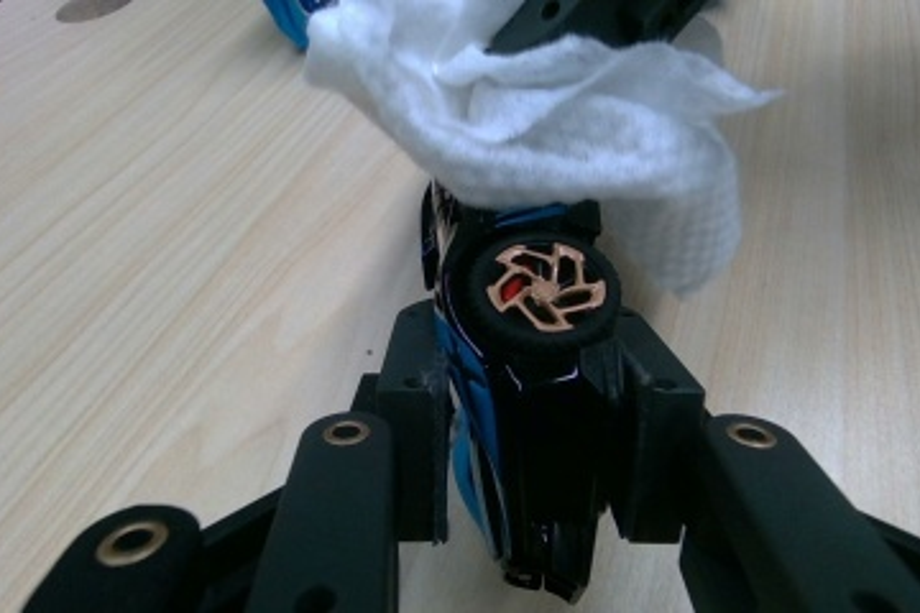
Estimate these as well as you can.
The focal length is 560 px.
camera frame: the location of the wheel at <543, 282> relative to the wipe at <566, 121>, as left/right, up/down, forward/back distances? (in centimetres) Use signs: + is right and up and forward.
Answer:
(-0.4, -2.3, -0.8)
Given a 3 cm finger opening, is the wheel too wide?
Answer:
No.
